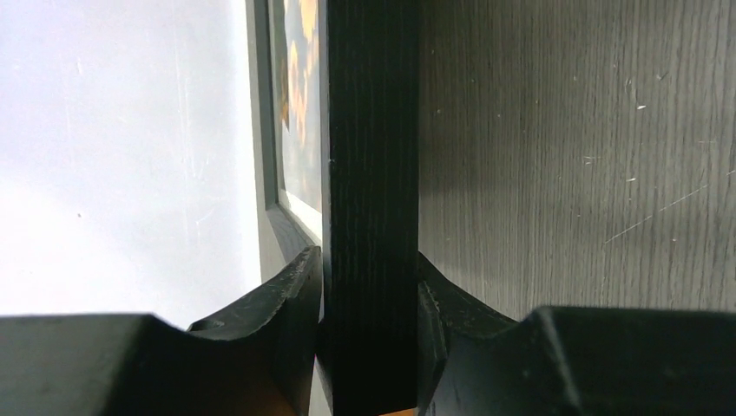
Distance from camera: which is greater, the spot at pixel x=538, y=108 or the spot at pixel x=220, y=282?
the spot at pixel x=220, y=282

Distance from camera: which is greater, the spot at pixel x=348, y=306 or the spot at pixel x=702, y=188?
the spot at pixel x=702, y=188

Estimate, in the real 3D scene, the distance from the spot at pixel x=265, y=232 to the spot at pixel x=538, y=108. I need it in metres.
roughly 0.470 m

